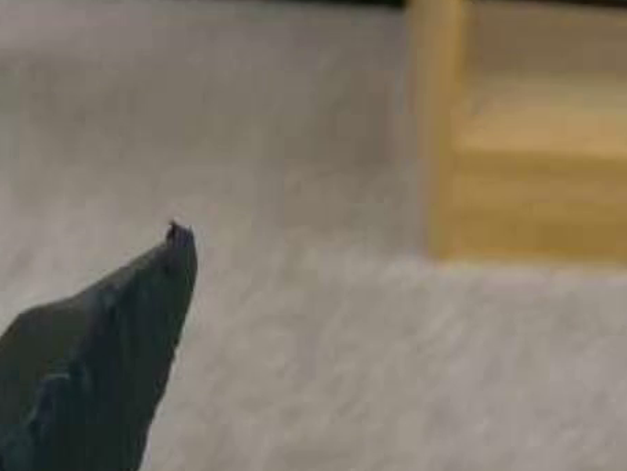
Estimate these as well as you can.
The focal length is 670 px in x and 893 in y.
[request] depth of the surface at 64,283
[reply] 59.9 cm
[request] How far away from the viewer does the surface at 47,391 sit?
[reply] 8.4 cm
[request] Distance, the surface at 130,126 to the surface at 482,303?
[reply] 45.8 cm
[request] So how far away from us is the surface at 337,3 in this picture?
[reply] 122.6 cm
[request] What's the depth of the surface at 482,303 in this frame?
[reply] 58.0 cm
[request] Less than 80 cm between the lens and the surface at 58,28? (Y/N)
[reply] N
